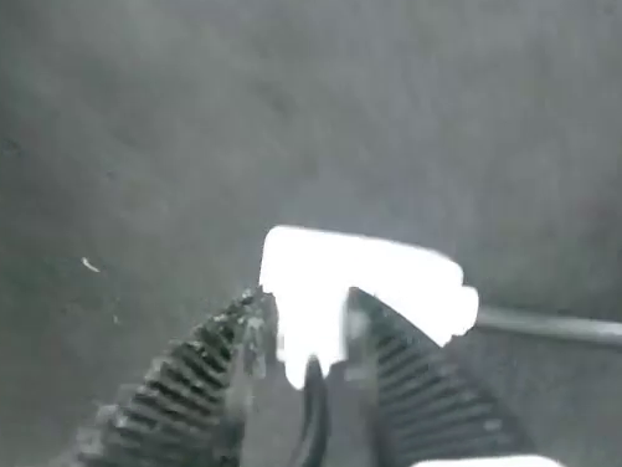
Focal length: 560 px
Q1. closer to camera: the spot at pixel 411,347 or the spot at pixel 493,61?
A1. the spot at pixel 411,347

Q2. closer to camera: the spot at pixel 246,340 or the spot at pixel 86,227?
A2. the spot at pixel 246,340

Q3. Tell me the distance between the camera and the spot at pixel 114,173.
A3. ~14.8 centimetres

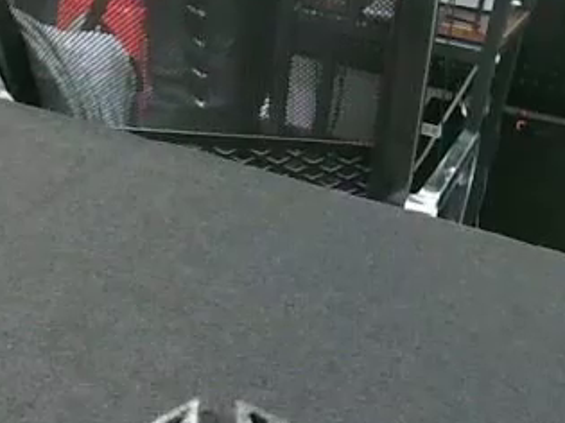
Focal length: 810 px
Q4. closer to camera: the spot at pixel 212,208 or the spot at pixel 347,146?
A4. the spot at pixel 212,208

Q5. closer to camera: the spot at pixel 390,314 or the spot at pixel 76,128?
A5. the spot at pixel 390,314

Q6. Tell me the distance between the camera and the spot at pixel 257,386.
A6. ~31.7 centimetres

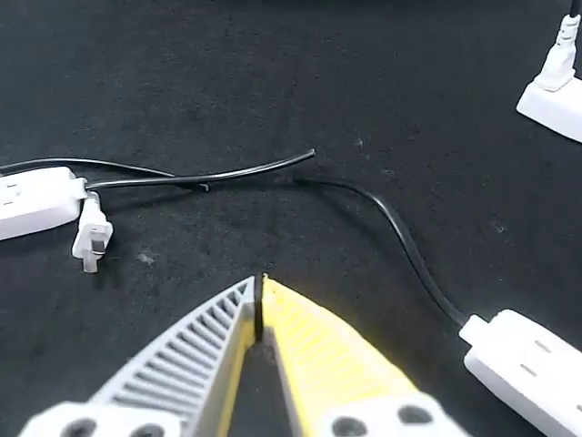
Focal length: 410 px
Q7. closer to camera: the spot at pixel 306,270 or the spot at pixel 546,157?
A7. the spot at pixel 306,270

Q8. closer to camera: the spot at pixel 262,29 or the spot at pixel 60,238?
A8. the spot at pixel 60,238

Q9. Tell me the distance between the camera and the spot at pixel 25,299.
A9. ~20.6 centimetres

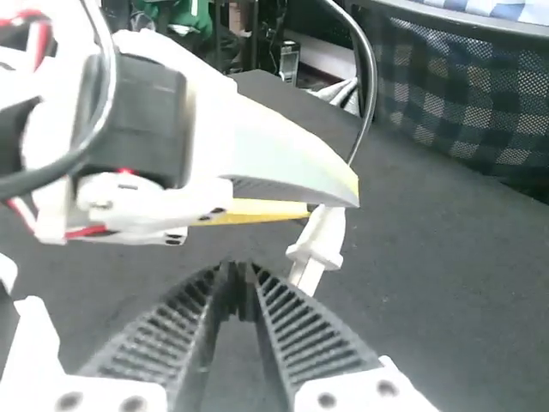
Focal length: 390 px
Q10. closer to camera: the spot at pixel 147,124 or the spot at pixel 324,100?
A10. the spot at pixel 147,124

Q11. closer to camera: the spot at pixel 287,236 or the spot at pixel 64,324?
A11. the spot at pixel 64,324

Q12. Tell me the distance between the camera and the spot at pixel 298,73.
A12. ~143.4 centimetres

